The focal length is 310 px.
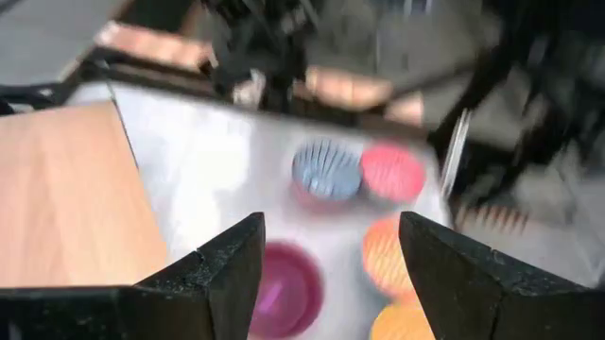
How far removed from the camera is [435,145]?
2.162 ft

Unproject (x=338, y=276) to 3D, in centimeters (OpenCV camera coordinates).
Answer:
(5.0, 15.3, 45.0)

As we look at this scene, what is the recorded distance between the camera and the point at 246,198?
1.614 feet

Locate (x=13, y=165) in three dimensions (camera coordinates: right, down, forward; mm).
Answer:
(-288, -7, 299)

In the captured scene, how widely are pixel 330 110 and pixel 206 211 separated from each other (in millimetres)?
329

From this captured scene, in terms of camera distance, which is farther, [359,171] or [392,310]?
[359,171]

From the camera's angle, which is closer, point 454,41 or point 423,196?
point 423,196

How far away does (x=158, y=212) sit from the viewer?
0.45 meters

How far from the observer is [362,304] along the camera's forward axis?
0.43 metres

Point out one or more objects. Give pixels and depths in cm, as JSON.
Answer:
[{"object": "purple bowl", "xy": [285, 302], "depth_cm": 40.9}]

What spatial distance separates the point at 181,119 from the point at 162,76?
0.11 metres

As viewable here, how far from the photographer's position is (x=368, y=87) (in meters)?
0.72

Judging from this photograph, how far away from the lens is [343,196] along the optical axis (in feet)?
1.73

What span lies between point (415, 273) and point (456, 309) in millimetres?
20

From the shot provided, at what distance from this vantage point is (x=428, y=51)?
6.132 feet

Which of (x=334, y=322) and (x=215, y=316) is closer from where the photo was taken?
(x=215, y=316)

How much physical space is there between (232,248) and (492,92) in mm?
649

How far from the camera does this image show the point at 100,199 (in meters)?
0.30
